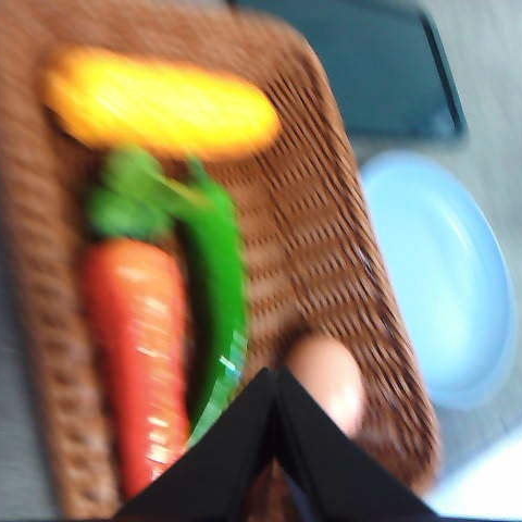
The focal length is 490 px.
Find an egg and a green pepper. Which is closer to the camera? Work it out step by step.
Egg: pixel (321, 361), depth ≈ 27.9 cm
Green pepper: pixel (129, 179), depth ≈ 22.0 cm
Depths: 22.0 < 27.9
Answer: green pepper
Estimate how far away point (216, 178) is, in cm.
31.4
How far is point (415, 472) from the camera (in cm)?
27.7
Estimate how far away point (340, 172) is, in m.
0.308
